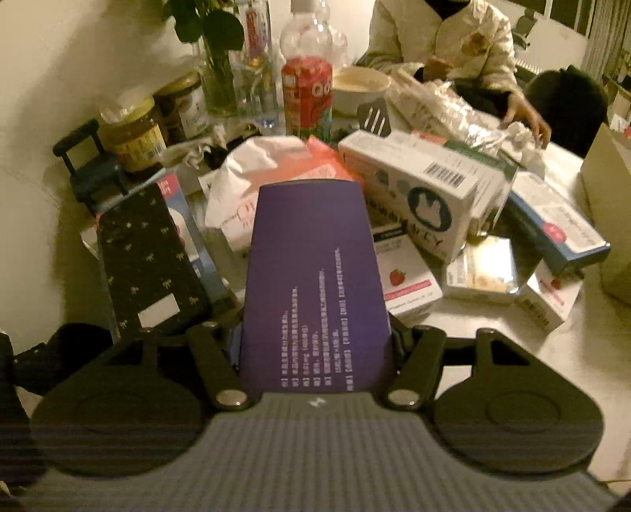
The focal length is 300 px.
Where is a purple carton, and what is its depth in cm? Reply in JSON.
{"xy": [316, 326], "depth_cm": 10.8}
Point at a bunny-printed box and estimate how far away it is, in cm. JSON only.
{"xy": [415, 189], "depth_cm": 21.5}
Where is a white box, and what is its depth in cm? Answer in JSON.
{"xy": [546, 295], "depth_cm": 20.5}
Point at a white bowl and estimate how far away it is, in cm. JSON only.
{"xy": [349, 95], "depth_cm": 37.7}
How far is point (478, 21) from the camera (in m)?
0.520
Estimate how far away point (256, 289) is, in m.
0.120
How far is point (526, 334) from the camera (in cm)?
21.4
